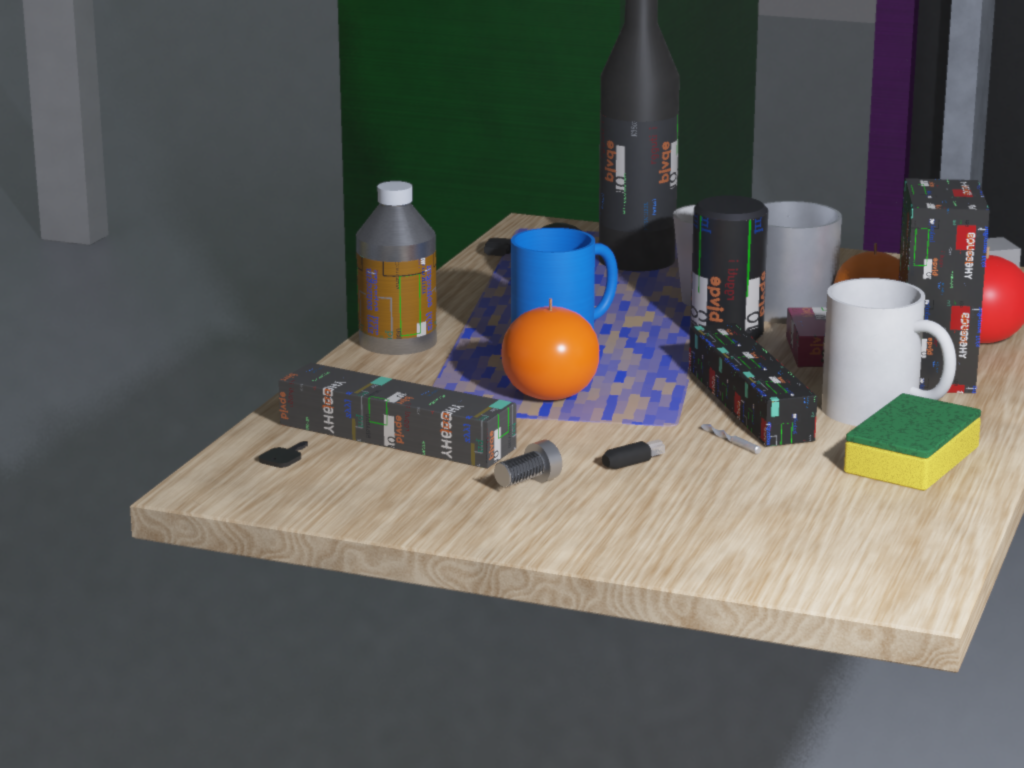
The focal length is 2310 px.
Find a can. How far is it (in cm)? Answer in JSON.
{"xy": [729, 263], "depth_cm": 202.3}
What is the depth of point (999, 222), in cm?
334.2
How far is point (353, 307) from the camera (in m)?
3.79
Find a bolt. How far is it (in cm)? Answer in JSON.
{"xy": [531, 464], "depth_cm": 175.2}
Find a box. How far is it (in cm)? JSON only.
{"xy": [753, 384], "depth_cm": 185.2}
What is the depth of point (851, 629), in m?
1.56
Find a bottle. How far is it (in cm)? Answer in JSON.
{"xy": [396, 276], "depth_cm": 201.1}
